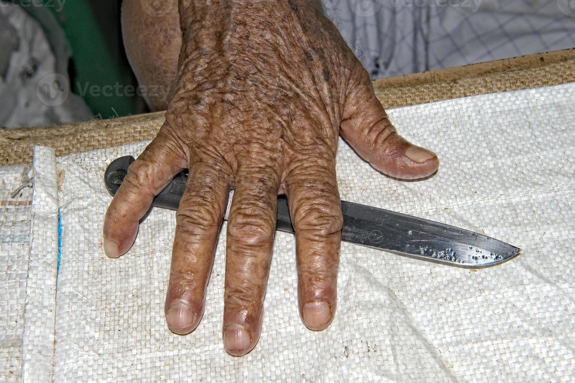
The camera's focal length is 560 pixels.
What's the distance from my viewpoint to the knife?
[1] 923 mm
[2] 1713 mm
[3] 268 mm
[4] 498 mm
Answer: 3
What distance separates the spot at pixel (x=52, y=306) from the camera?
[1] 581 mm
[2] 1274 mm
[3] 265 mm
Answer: 3
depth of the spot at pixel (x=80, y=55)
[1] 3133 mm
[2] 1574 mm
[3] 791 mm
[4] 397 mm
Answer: 4
